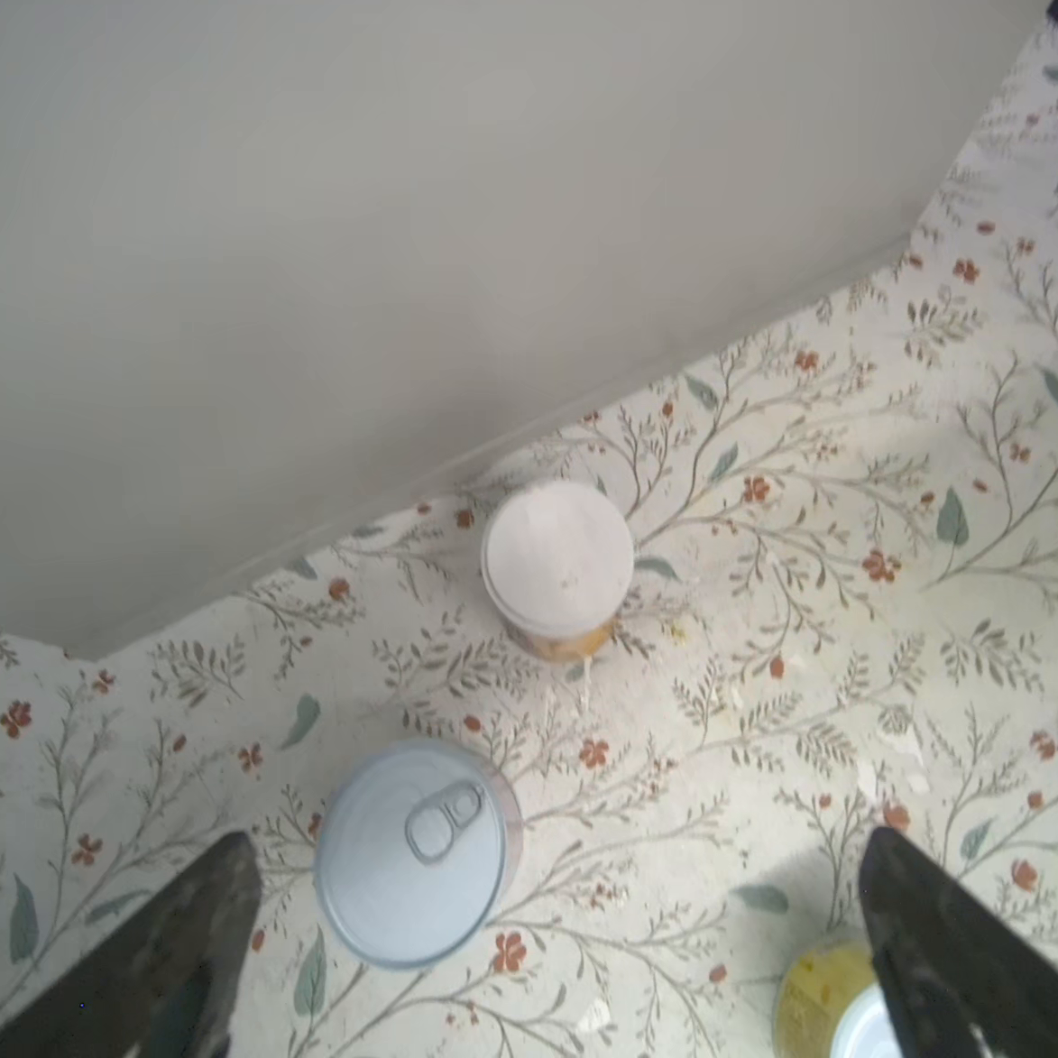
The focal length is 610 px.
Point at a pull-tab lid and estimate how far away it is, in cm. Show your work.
Location: (413, 830)
Opposite edges: (320, 902), (499, 808)
Apparent size = sqrt((499 - 320)**2 + (902 - 808)**2) = 202 px
Real size ~ 7.4 cm
Distance = focal length * real size / apparent size = 610 * 7.4 / 202 = 22.3 cm
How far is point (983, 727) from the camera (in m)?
0.298
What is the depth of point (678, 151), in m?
0.232
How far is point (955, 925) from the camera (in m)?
0.073
